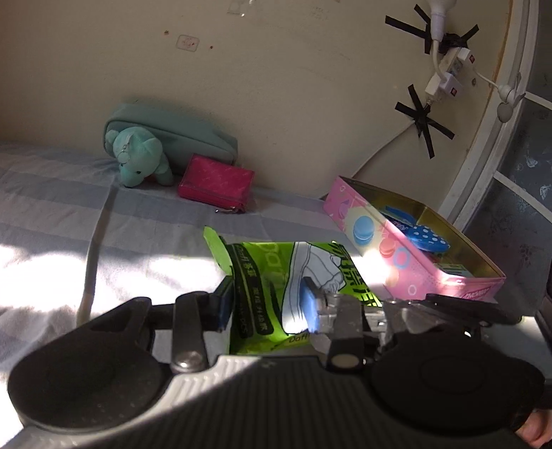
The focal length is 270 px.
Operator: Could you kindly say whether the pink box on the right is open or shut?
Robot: It is open.
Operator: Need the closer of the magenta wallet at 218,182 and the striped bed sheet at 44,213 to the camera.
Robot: the striped bed sheet
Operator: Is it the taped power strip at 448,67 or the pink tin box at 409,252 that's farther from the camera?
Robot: the taped power strip
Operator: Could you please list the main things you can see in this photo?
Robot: I can see a green packet, a plush toy, a red wallet-like item, a teal pouch-like item, a pink open box, a taped power strip and a black gripper on a bed.
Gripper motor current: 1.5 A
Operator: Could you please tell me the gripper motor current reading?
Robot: 1.5 A
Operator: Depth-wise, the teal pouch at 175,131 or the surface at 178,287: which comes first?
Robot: the surface at 178,287
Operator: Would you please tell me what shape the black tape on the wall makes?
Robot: The strips of black tape cross each other in a rough X or star shape.
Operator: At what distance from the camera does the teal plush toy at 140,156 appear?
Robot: 27 centimetres
